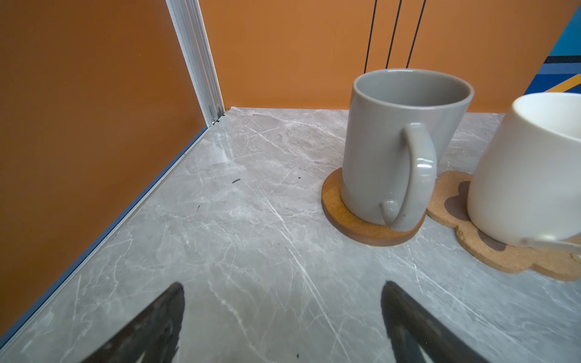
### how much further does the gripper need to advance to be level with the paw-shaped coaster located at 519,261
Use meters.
0.060 meters

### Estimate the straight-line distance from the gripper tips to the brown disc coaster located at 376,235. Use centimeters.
13.6 centimeters

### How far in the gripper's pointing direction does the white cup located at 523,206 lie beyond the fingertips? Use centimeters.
6.1 centimeters

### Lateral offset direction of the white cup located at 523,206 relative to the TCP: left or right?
right

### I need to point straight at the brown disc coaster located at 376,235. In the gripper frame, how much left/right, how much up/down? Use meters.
right by 0.092 meters; down by 0.046 meters

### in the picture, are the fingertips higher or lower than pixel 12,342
higher

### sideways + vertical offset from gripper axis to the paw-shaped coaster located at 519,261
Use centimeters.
right by 20.0 centimeters; down by 4.8 centimeters

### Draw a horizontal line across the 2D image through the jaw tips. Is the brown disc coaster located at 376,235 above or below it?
above

